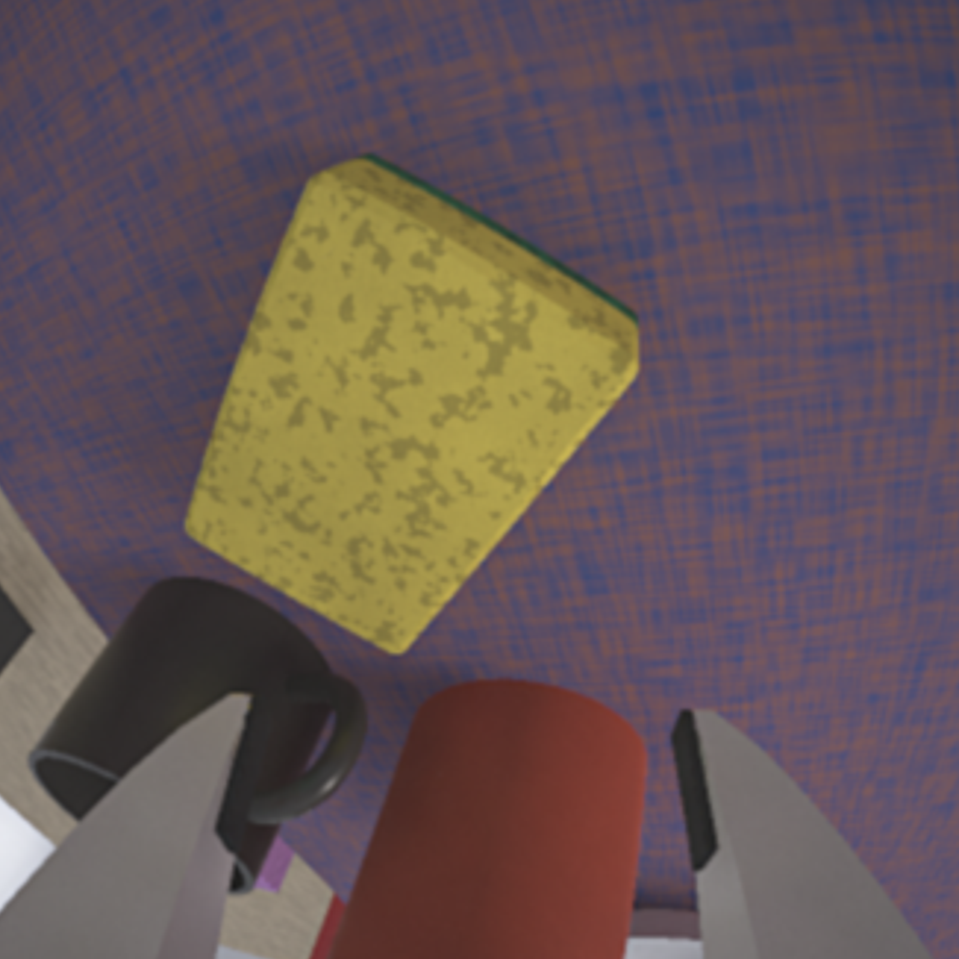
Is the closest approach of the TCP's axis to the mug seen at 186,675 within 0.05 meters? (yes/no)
no
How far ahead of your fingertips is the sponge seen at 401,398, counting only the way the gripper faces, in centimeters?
5.1 centimeters
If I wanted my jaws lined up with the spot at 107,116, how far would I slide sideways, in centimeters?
left 9.2 centimeters
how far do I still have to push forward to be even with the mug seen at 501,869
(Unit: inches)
0.3 inches
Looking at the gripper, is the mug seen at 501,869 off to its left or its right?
right
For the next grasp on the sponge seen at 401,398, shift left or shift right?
left
